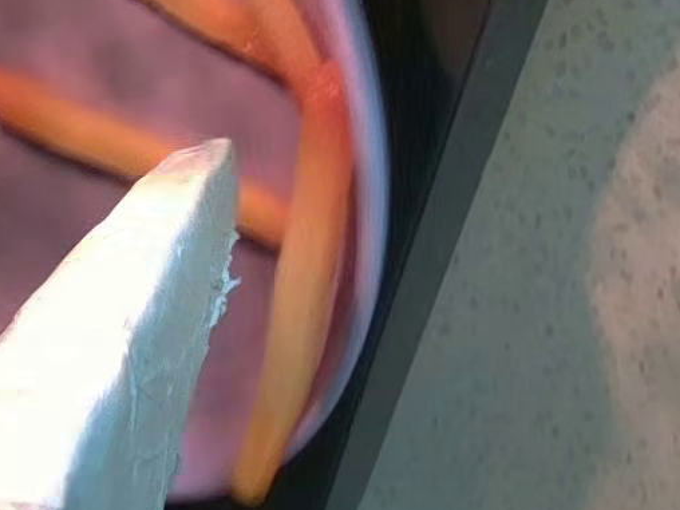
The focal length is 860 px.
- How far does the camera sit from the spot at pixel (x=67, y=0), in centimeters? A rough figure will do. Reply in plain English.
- Roughly 19cm.
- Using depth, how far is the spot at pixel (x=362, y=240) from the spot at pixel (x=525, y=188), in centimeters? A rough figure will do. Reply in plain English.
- Straight line: 9cm.
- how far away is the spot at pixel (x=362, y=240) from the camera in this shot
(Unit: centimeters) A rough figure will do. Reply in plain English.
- Its depth is about 15cm.
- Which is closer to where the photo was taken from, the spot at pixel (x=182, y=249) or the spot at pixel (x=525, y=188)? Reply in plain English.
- The spot at pixel (x=182, y=249) sits closer.
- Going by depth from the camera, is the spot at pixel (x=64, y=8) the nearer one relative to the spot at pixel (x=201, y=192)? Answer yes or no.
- no
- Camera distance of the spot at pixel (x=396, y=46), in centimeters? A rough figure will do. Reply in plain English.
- Depth: 17cm.
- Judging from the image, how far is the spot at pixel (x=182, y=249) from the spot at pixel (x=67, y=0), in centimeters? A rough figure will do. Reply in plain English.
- Around 11cm, point to point.
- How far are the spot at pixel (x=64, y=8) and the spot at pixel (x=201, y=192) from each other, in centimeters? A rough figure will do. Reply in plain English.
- ~10cm
